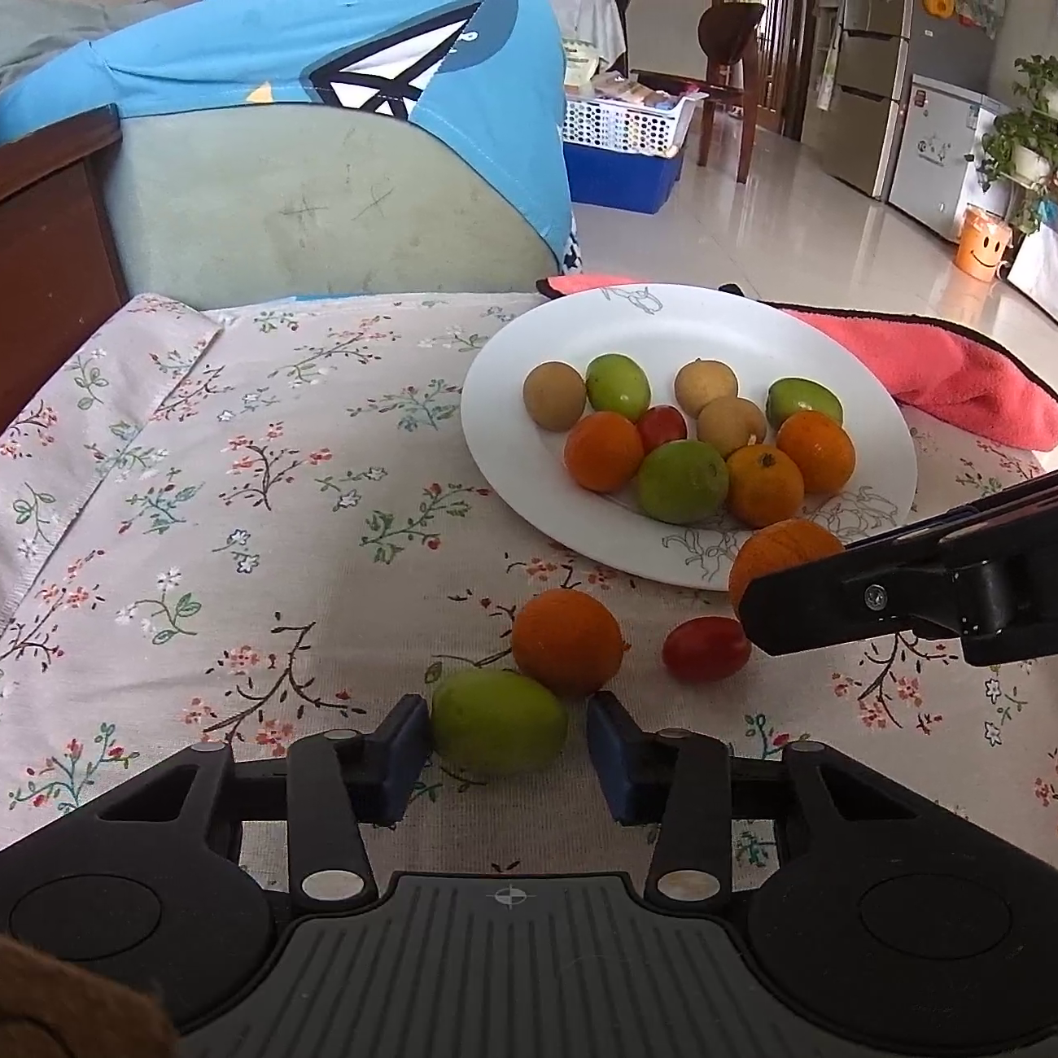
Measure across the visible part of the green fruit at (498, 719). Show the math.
Physical span ~ 2.7 cm
Opposite edges: (496, 774), (501, 670)
Apparent span = sqrt((501 - 496)**2 + (774 - 670)**2) = 104 px
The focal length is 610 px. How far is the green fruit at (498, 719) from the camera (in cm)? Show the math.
Distance = focal length * physical span / apparent span = 610 * 2.7 / 104 = 15.8 cm
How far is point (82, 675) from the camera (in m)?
0.18
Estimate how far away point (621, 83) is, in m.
1.26
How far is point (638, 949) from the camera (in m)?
0.05
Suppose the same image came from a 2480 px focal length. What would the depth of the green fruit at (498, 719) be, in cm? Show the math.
Distance = focal length * physical span / apparent span = 2480 * 2.7 / 104 = 64.4 cm
